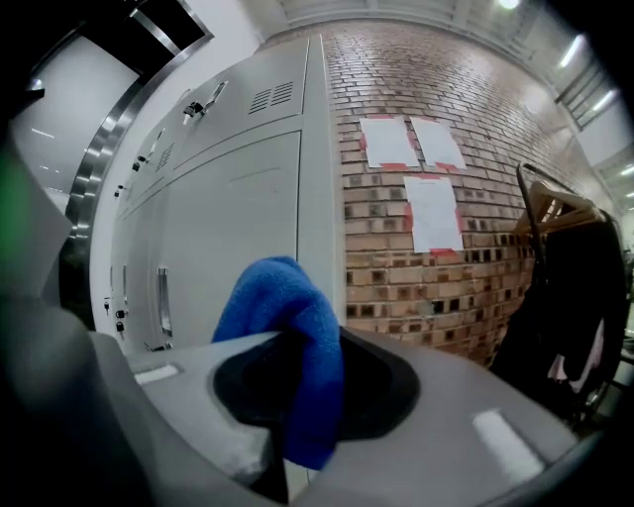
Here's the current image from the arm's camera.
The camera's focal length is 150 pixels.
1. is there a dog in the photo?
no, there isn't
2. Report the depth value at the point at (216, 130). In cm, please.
around 17.5 cm
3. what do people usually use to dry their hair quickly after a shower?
a hair dryer
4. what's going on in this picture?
a gripper is in front of a blue cloth, with grey metal lockers on the left and sheets of paper taped to a brick surface on the right.
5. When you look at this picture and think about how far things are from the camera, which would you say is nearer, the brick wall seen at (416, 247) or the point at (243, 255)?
the point at (243, 255)
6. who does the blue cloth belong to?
i can't tell from the photo who owns the blue cloth.
